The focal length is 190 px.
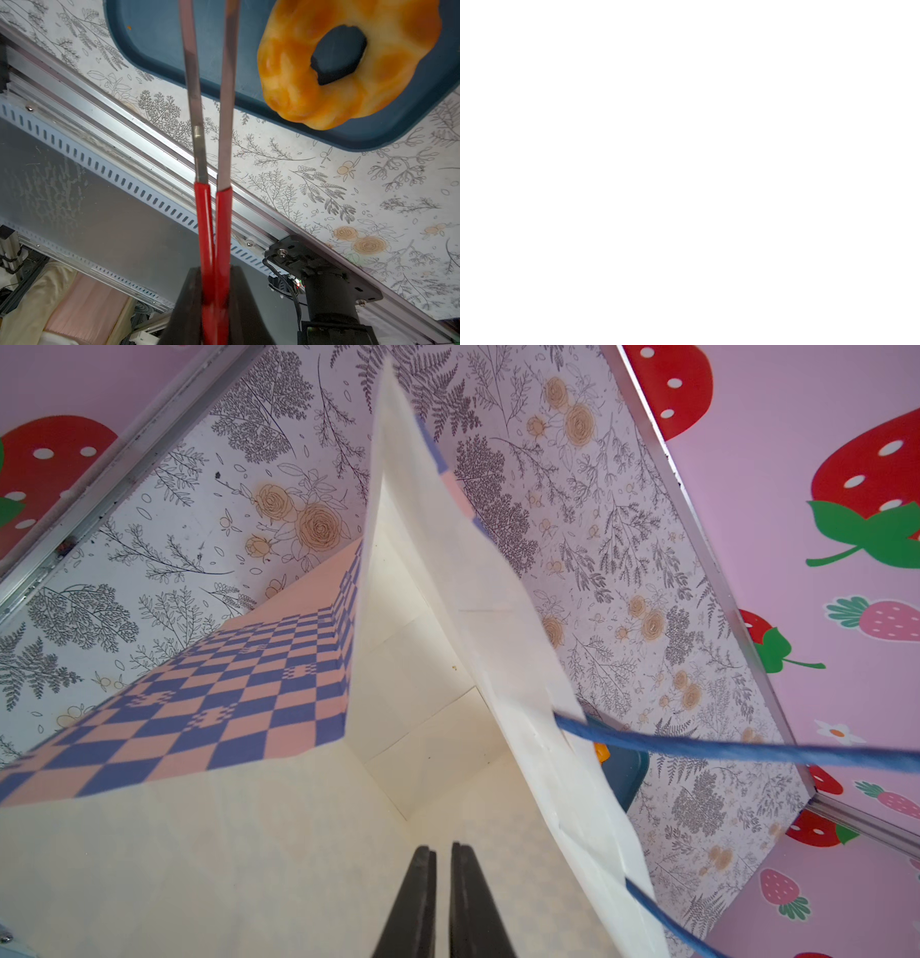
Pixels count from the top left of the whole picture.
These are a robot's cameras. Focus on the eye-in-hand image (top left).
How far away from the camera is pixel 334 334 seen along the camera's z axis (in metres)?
0.232

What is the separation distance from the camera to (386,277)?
0.332 metres

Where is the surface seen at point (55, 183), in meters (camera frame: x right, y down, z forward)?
(-0.307, 0.018, 0.308)

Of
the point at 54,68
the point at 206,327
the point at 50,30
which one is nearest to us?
the point at 206,327

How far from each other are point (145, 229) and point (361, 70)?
1.198ft

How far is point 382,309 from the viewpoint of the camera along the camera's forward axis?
386 mm

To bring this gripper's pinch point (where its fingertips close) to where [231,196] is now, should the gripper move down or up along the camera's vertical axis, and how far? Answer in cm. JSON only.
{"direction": "up", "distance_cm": 4.2}

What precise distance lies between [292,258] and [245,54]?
0.289 m

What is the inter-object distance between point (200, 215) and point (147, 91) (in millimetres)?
175

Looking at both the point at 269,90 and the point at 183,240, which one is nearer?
the point at 269,90

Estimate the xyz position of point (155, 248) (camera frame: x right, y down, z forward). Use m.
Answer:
(-0.154, 0.146, 0.384)

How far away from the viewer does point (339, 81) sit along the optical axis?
16.1 centimetres

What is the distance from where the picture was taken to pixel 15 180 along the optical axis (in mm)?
320

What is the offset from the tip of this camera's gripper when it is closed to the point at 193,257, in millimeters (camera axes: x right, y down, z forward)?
(-64, 109, 287)

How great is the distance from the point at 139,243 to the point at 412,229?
0.433 m

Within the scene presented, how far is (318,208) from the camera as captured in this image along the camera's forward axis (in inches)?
10.46

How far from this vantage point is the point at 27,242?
1.575ft

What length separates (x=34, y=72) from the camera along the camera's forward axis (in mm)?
200

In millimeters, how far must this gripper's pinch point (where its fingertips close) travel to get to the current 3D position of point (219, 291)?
19

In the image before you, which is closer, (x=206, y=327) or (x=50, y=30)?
(x=206, y=327)

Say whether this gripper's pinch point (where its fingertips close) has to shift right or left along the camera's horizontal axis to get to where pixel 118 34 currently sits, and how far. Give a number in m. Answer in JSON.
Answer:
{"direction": "left", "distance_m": 0.090}

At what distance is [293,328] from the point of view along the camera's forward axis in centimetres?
24.5

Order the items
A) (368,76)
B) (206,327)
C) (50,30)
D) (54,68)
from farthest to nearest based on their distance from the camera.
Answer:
(54,68) > (50,30) > (368,76) > (206,327)

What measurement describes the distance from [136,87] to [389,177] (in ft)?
0.938

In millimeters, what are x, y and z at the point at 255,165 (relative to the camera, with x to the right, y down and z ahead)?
(29, -8, 239)

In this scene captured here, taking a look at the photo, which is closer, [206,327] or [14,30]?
[206,327]

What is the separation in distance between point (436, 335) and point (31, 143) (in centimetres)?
77.6
